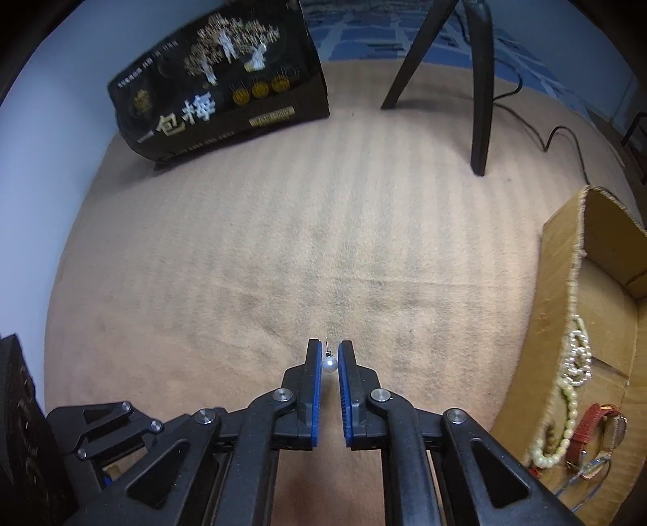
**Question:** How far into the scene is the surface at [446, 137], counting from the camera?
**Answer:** 18.5 cm.

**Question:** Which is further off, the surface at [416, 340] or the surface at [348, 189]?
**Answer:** The surface at [348, 189].

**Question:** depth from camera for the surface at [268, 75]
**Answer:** 16.6 cm.

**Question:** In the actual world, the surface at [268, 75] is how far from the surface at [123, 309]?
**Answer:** 27.3 cm.

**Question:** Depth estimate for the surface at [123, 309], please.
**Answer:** 19.6 cm.

